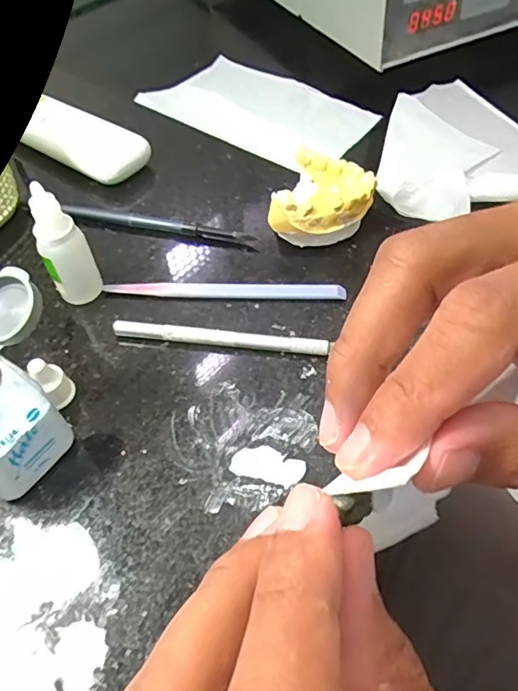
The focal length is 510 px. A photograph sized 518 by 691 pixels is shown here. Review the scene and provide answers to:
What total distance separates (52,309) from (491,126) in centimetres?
37.7

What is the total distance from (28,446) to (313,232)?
7.43 inches

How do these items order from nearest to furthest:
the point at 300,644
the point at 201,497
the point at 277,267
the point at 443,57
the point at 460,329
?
the point at 300,644
the point at 460,329
the point at 201,497
the point at 277,267
the point at 443,57

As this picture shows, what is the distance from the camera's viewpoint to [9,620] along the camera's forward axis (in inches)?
7.87

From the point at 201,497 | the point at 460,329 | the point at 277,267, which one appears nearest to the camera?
the point at 460,329

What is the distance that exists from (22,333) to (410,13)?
0.407 m

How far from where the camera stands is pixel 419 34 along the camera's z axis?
0.435 meters

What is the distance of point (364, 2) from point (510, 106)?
214mm

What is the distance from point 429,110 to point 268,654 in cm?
45.5

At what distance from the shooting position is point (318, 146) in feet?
1.420

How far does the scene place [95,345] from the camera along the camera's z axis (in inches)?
11.01

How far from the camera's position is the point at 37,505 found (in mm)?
227

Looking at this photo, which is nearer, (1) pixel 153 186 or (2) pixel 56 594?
(2) pixel 56 594

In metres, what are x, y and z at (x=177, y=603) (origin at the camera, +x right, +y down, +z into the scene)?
(-0.032, 0.101, 0.201)

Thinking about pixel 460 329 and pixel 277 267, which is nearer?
pixel 460 329

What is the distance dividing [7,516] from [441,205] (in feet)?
1.029

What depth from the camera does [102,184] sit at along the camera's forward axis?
0.363 meters

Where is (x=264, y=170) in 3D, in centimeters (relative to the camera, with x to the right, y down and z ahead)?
(0.4, -12.6, 36.8)

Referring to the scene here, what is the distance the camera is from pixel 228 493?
0.227 metres

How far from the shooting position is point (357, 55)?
0.450 meters

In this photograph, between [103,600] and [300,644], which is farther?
[103,600]

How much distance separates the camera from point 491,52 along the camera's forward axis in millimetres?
479

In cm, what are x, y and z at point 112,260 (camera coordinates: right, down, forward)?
(-9.1, -5.3, 31.8)
